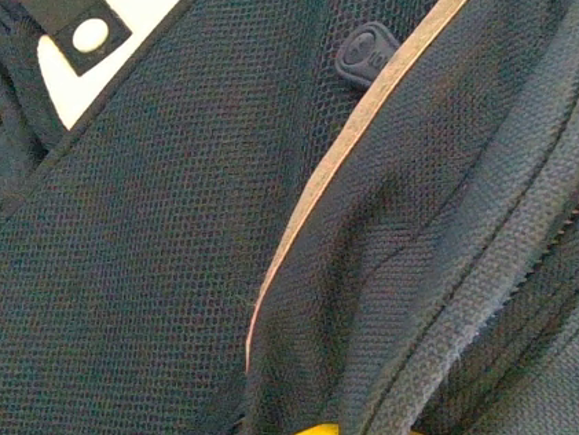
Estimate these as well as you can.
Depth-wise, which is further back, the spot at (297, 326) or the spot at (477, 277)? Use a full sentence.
Depth comparison of the spot at (297, 326) and the spot at (477, 277): the farther is the spot at (297, 326).
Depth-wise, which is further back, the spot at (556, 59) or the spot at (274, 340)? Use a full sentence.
Depth comparison of the spot at (556, 59) and the spot at (274, 340): the farther is the spot at (274, 340).
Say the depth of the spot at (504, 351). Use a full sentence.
The depth of the spot at (504, 351) is 8cm.
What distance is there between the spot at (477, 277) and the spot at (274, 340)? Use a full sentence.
The straight-line distance between the spot at (477, 277) and the spot at (274, 340) is 5cm.
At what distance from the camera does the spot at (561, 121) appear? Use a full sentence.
The photo places the spot at (561, 121) at a depth of 7cm.
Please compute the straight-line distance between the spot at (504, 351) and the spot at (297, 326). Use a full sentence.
The Euclidean distance from the spot at (504, 351) to the spot at (297, 326) measures 4cm.
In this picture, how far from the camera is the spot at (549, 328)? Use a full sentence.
From where the picture was taken, the spot at (549, 328) is about 9cm away.
